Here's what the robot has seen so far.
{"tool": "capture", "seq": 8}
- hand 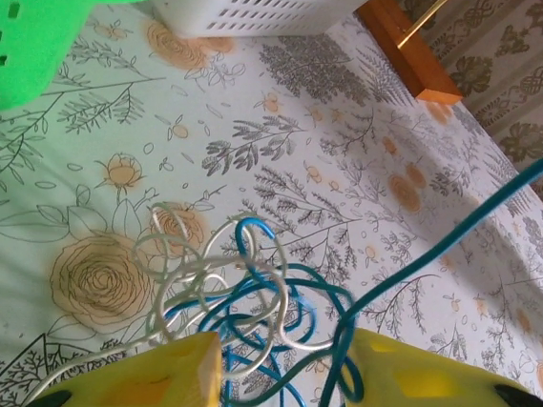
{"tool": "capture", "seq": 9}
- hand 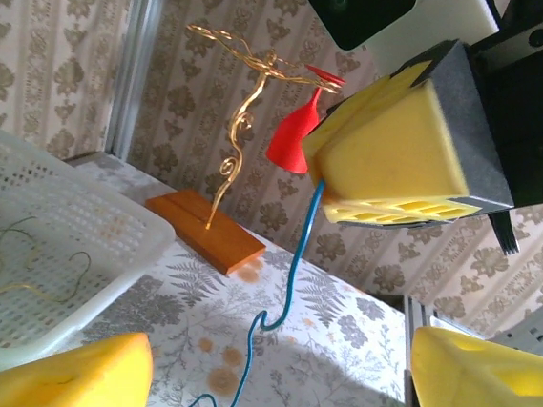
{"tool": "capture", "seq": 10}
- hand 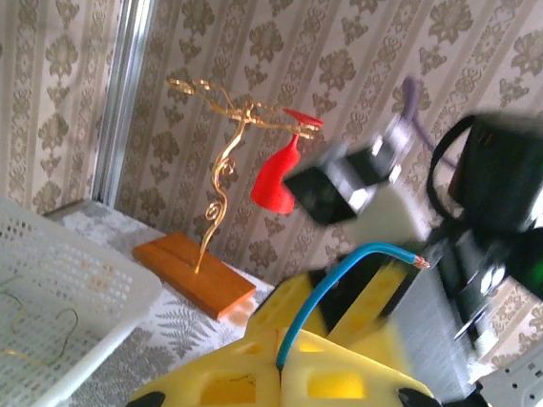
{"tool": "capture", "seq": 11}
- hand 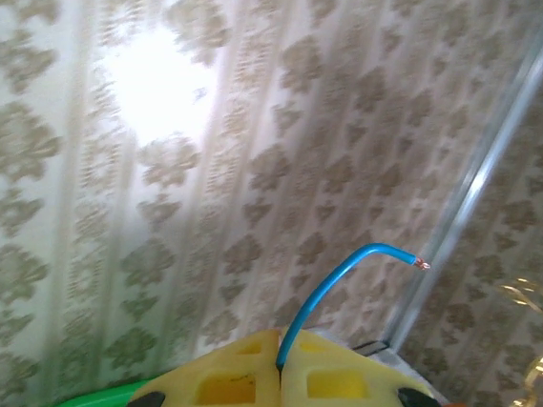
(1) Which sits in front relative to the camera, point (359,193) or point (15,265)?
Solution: point (15,265)
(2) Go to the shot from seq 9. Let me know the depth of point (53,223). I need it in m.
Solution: 0.543 m
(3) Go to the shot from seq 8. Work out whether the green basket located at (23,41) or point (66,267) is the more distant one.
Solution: point (66,267)
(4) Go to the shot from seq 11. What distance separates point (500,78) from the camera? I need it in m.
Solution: 0.744 m
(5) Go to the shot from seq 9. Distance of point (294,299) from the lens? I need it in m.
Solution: 0.640 m
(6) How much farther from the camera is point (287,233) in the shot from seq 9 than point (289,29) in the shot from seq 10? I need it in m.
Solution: 0.151 m
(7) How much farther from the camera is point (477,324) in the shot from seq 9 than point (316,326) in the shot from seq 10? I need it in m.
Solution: 0.554 m
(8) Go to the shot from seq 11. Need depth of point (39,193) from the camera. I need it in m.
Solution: 0.347 m
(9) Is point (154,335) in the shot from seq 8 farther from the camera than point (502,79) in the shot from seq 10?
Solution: no
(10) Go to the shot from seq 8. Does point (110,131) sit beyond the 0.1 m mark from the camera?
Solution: yes
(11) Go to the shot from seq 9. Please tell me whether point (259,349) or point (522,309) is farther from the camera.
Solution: point (522,309)
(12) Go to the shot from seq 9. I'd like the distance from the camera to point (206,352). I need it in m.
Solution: 0.480 m
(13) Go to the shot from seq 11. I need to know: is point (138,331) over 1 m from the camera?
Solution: no
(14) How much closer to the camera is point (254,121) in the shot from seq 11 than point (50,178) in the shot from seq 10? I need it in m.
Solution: 0.259 m
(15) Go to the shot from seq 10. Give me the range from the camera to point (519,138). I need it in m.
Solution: 0.202 m
